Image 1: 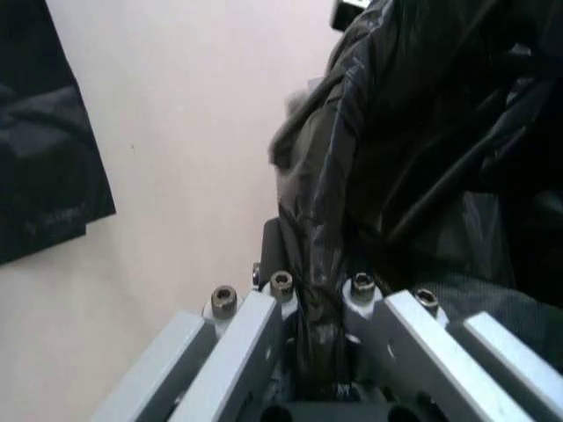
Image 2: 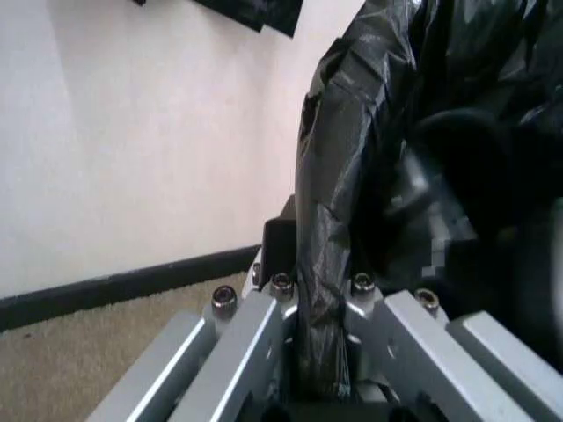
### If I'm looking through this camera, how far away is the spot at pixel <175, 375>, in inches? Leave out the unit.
2.8

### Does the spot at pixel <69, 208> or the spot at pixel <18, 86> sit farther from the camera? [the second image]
spot at pixel <69, 208>

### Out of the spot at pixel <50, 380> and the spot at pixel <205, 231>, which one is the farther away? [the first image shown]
spot at pixel <205, 231>

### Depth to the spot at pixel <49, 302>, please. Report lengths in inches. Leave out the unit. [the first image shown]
14.3

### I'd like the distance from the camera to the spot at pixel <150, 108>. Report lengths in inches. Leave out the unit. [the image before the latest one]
19.4

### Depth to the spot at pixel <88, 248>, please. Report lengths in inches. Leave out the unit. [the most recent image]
17.9

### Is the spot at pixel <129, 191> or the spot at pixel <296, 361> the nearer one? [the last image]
spot at pixel <296, 361>

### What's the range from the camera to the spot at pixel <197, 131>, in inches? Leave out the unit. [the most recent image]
17.4

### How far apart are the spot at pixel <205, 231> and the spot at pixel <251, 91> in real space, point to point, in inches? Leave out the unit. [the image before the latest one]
12.6

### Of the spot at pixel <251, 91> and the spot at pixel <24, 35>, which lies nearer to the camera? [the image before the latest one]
spot at pixel <24, 35>

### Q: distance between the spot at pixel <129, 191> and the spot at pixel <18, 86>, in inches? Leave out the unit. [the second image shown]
6.3

